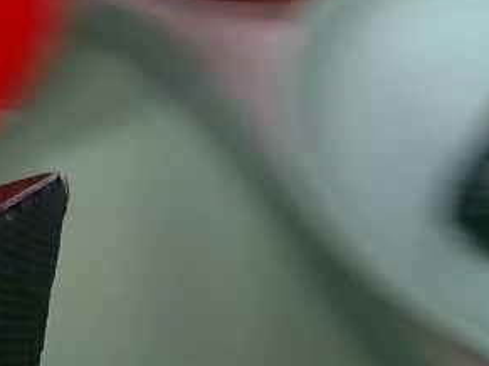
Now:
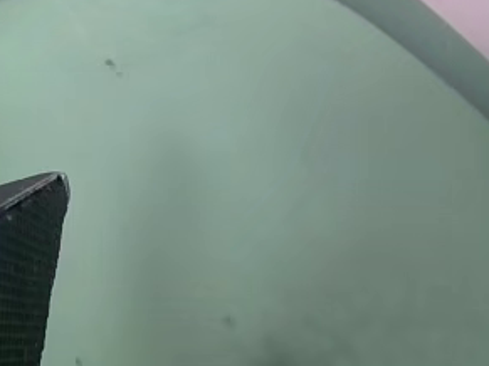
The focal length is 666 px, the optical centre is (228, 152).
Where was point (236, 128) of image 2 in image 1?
hidden
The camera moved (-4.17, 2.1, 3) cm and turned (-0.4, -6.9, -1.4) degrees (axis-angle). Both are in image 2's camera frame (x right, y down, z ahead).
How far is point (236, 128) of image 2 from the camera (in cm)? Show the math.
Match in image 1: hidden, so can't triangulate
Depth ≈ 17.7 cm
